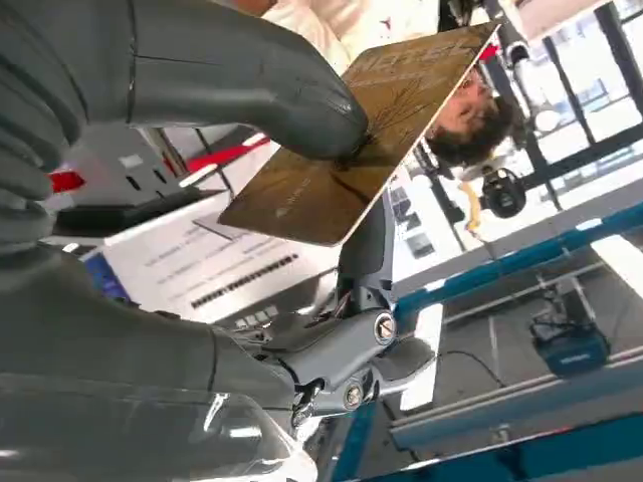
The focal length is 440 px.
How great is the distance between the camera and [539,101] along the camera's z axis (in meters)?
1.693

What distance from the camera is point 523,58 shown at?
1.706 meters

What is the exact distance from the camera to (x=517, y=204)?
193.0 cm

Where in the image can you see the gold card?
(397, 115)

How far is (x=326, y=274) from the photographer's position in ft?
18.202
